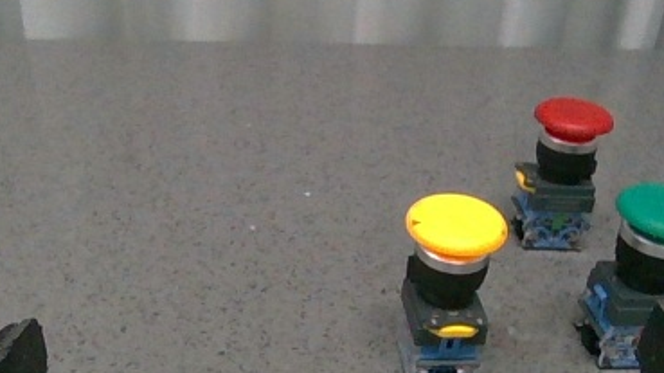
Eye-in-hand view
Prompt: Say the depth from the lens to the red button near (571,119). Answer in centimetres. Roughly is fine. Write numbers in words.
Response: thirty-six centimetres

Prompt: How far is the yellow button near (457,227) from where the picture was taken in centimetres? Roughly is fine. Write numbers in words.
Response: twenty-seven centimetres

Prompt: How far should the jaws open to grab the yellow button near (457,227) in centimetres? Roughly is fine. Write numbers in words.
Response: four centimetres

